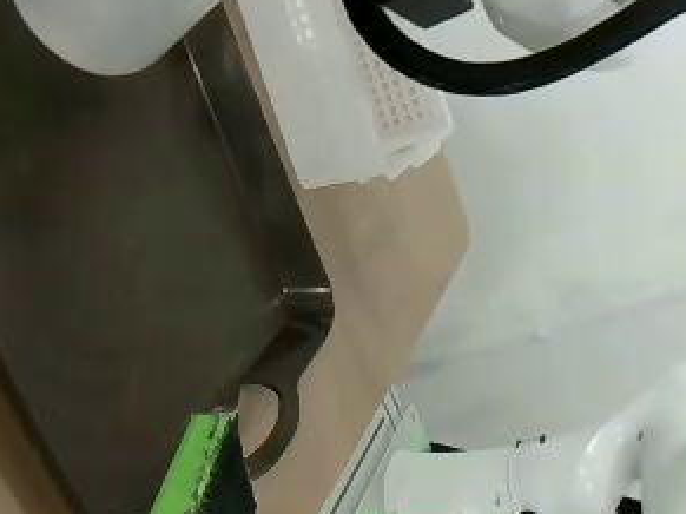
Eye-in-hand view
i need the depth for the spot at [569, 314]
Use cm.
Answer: 181.7
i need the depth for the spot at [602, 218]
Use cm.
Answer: 169.2
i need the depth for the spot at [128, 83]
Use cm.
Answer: 47.5
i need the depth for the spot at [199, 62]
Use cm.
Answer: 54.4
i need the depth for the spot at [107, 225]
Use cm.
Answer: 43.6
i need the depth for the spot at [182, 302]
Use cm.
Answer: 48.1
